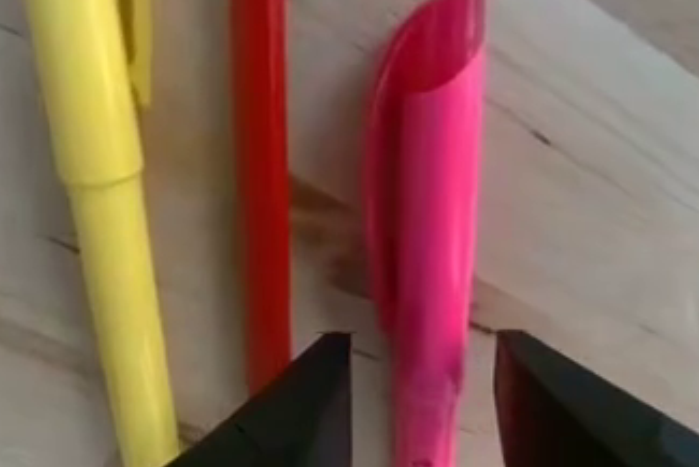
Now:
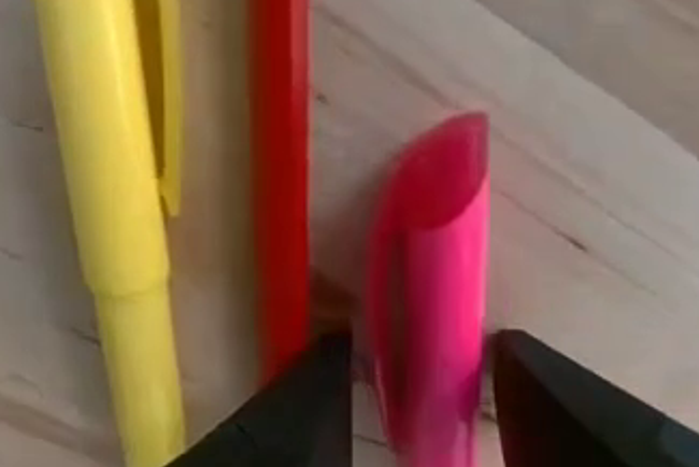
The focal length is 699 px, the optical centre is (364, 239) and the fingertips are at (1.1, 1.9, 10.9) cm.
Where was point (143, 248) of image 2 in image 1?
[115, 137]
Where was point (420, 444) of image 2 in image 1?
[410, 327]
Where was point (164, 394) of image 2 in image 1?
[141, 294]
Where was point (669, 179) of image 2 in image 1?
[628, 69]
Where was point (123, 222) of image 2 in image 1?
[95, 111]
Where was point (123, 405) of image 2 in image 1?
[100, 307]
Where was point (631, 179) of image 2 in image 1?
[591, 70]
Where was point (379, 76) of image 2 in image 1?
out of view
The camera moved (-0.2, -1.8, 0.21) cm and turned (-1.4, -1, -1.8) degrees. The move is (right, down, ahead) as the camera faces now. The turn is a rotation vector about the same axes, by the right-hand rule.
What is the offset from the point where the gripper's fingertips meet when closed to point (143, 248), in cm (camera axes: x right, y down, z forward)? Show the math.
Same point in image 1: (115, 137)
Lens distortion: small
Without the rotation = (115, 137) rotated by (1.4, 1, 1.8) degrees = (131, 113)
Parallax in y = 113 - 248 = -135 px
Pixels from centre = 113 - 239 = -126 px
Depth = (focal length × move down - pixels from centre × move ahead) / parallax = (699 × (-1.8) - (-126) × 0.21) / (-135) = (-1258.2 - (-26.46)) / (-135) = -1231.74 / (-135) = 9.1 cm
Right of the camera = (x - centre x) × depth / focal length = (143 - 364) × 9.1 / 699 = -2.9 cm
Down from the camera = (y - centre y) × depth / focal length = (248 - 239) × 9.1 / 699 = 0.1 cm
From the fingertips = (right, down, depth) - fingertips = (-2.9, 0.1, 9.1) - (1.1, 1.9, 10.9) = (-4.0, -1.8, -1.8) cm
Would the fingertips close on that exact spot? no
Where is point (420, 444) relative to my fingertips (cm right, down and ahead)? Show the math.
Same point in image 1: (410, 327)
Lens distortion: small
Without the rotation = (410, 327) rotated by (1.4, 1, 1.8) degrees = (420, 311)
Parallax in y = 311 - 444 = -133 px
Pixels from centre = 311 - 239 = 72 px
Depth = (focal length × move down - pixels from centre × move ahead) / parallax = (699 × (-1.8) - 72 × 0.21) / (-133) = (-1258.2 - 15.12) / (-133) = -1273.32 / (-133) = 9.6 cm
Right of the camera = (x - centre x) × depth / focal length = (420 - 364) × 9.6 / 699 = 0.8 cm
Down from the camera = (y - centre y) × depth / focal length = (444 - 239) × 9.6 / 699 = 2.8 cm
From the fingertips = (right, down, depth) - fingertips = (0.8, 2.8, 9.6) - (1.1, 1.9, 10.9) = (-0.3, 0.9, -1.3) cm
Would the fingertips close on that exact spot? yes
